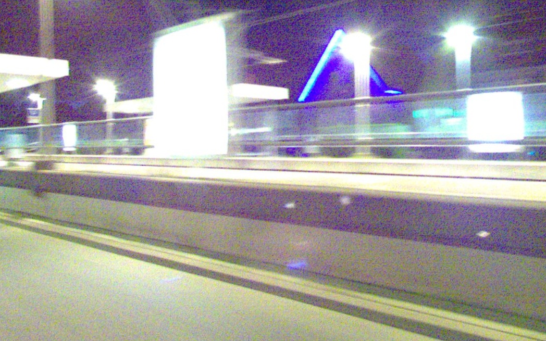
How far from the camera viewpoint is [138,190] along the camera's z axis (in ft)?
25.9

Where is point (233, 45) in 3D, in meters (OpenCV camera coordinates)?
(-0.51, -1.61, 6.86)

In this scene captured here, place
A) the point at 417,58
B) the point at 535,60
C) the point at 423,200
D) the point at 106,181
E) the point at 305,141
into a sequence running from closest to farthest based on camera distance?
the point at 423,200, the point at 305,141, the point at 106,181, the point at 535,60, the point at 417,58

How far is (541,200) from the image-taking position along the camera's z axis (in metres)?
3.82

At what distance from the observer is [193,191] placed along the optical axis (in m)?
6.91

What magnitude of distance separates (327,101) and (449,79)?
22541mm

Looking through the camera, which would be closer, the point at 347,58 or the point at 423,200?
the point at 423,200

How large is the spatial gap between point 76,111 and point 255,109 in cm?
8091

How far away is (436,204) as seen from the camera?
14.2 feet

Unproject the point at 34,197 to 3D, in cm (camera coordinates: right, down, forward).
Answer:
(-473, 49, 1099)

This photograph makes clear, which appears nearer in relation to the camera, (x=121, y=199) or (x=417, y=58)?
(x=121, y=199)

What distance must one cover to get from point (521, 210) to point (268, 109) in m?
3.28

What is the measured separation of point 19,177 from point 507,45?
32.1 metres

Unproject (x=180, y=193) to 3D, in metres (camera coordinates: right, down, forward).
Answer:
(-1.21, 0.30, 7.16)

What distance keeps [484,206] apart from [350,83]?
42824 millimetres

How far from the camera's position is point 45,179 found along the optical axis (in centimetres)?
1049

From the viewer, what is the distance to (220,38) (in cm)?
678

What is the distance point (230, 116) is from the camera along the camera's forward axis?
6.88m

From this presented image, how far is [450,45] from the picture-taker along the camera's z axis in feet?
128

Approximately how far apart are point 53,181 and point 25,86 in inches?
340

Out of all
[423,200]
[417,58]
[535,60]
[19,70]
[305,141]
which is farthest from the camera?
[417,58]

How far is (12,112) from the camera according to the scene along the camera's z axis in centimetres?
5988

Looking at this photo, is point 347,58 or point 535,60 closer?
point 535,60
